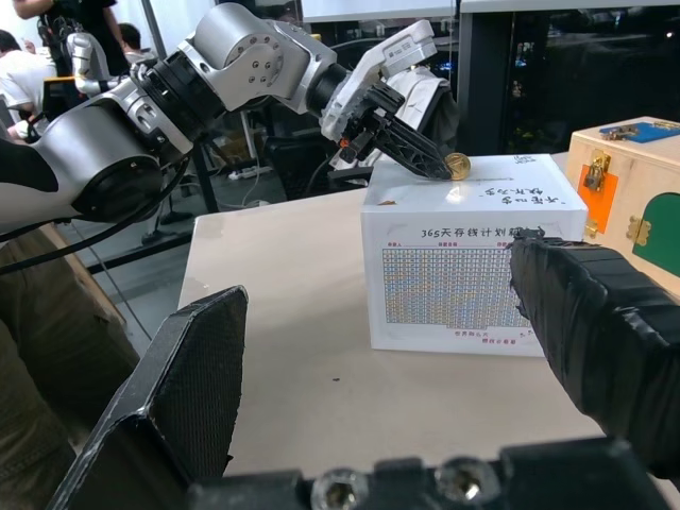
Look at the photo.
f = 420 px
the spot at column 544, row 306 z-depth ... 8 cm
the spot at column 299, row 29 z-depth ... 36 cm
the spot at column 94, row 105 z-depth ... 30 cm
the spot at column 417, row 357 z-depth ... 39 cm
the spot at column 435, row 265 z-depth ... 34 cm
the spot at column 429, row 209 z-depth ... 32 cm
